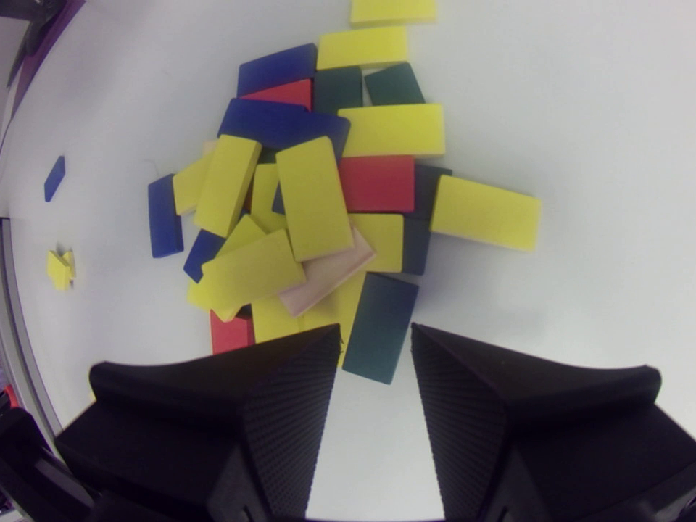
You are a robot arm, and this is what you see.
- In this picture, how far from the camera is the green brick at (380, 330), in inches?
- roughly 5.1 inches
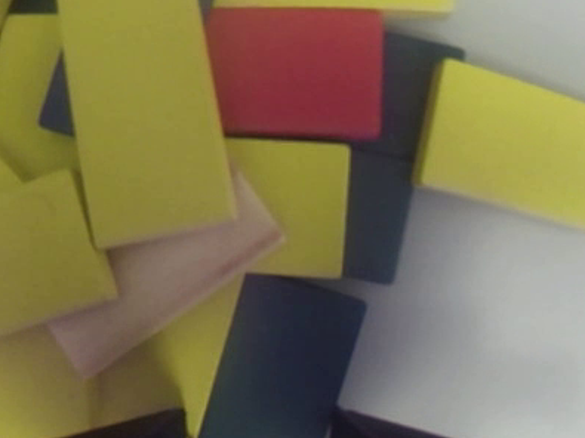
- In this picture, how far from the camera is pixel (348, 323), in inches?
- roughly 4.4 inches
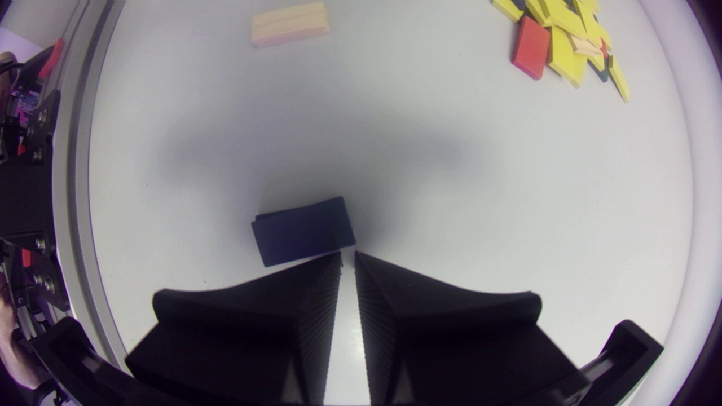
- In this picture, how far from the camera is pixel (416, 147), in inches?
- roughly 4.7 inches
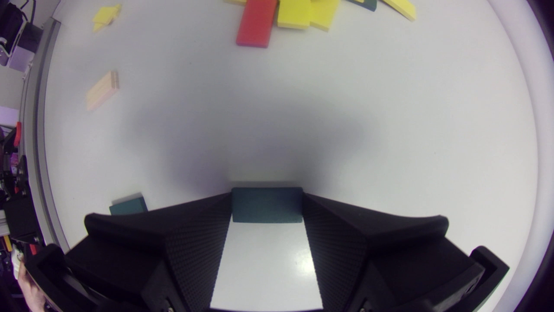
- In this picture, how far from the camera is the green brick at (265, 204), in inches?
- roughly 5.6 inches
